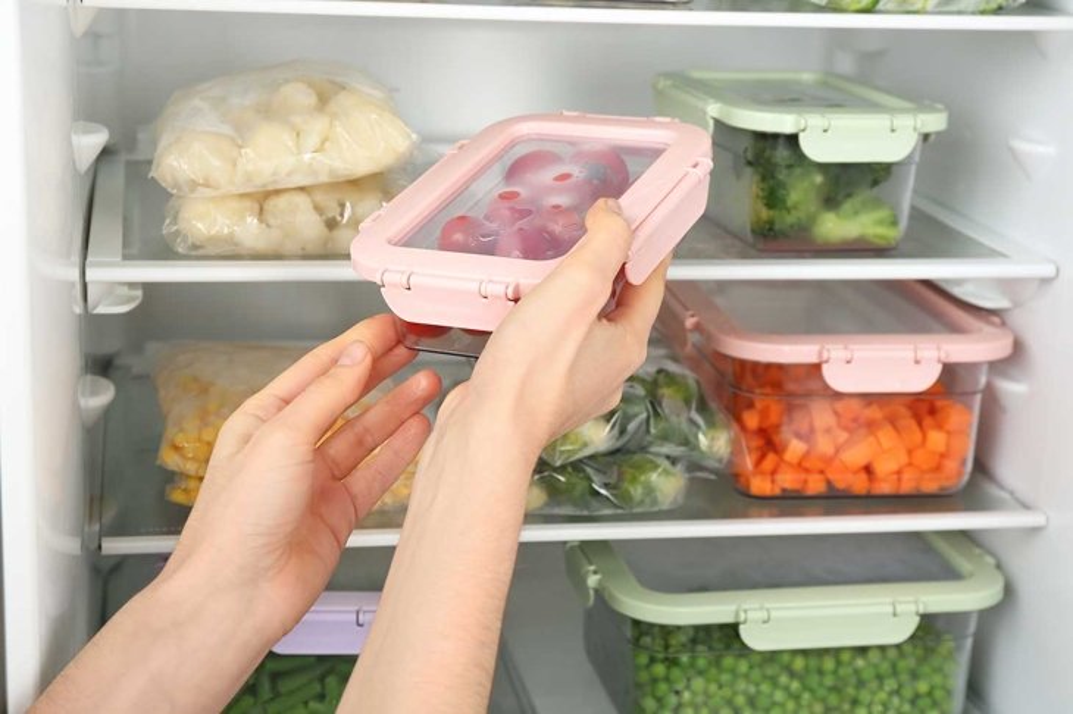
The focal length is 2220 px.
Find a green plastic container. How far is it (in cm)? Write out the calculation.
Location: (803, 156)
Opposite edges: (656, 106), (912, 188)
Span in the image = sqrt((912 - 656)**2 + (188 - 106)**2) = 269 px
True span ~ 14.0 cm
Distance = focal length * true span / span in the image = 2220 * 14.0 / 269 = 115.5 cm
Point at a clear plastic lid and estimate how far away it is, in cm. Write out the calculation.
Location: (844, 329)
Opposite edges: (668, 306), (1012, 347)
Span in the image = sqrt((1012 - 668)**2 + (347 - 306)**2) = 346 px
True span ~ 19.0 cm
Distance = focal length * true span / span in the image = 2220 * 19.0 / 346 = 121.9 cm
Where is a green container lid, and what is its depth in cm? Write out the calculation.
Location: (792, 586)
Opposite edges: (572, 583), (1001, 586)
Span in the image = sqrt((1001 - 572)**2 + (586 - 583)**2) = 429 px
True span ~ 23.3 cm
Distance = focal length * true span / span in the image = 2220 * 23.3 / 429 = 120.6 cm
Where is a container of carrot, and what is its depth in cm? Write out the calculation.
Location: (840, 382)
Opposite edges: (660, 326), (978, 412)
Span in the image = sqrt((978 - 660)**2 + (412 - 326)**2) = 329 px
True span ~ 17.6 cm
Distance = focal length * true span / span in the image = 2220 * 17.6 / 329 = 118.8 cm
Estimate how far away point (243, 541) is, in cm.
91.2
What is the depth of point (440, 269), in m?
0.919
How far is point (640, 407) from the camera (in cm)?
117.6
